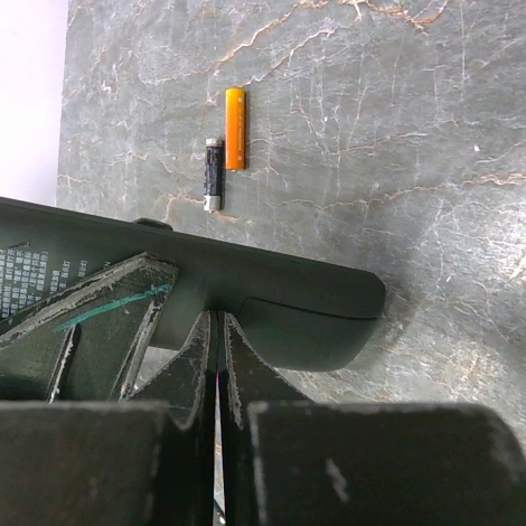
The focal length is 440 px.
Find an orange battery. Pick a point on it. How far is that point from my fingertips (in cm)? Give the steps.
Where the fingertips would meet: at (216, 322), depth ≈ 14.9 cm
Orange battery: at (236, 94), depth ≈ 23.3 cm
Forward = object depth - fingertip depth = 23.3 - 14.9 = 8.4 cm
Right of the fingertips ≈ 1.0 cm
Down from the fingertips ≈ -11.1 cm
Total distance = √(forward² + right² + down²) = √(8.4² + 1.0² + (-11.1)²) = 14.0 cm
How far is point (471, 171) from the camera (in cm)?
14.7
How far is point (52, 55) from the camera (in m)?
0.513
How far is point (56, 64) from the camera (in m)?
0.517
